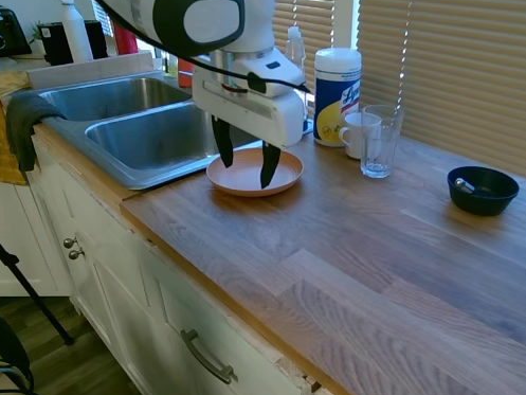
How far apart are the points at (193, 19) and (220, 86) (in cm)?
17.3
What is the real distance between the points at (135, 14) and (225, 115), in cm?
20.1
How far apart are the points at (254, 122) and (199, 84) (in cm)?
11.7
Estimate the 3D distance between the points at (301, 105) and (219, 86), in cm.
13.4
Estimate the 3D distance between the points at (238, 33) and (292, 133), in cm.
14.7
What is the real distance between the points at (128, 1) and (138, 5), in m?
0.022
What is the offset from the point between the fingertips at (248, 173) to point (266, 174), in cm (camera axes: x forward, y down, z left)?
-4.8, 0.5, -3.5
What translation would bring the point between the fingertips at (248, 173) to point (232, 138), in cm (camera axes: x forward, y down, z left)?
-0.9, -5.7, 2.5
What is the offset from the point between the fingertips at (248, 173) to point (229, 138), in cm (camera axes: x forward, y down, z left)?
-1.5, -5.6, 2.9
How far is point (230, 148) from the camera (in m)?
0.695
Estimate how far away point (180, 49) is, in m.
0.454
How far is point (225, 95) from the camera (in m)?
0.611
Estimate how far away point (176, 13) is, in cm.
42.6
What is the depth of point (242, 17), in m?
0.475
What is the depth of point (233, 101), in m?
0.602
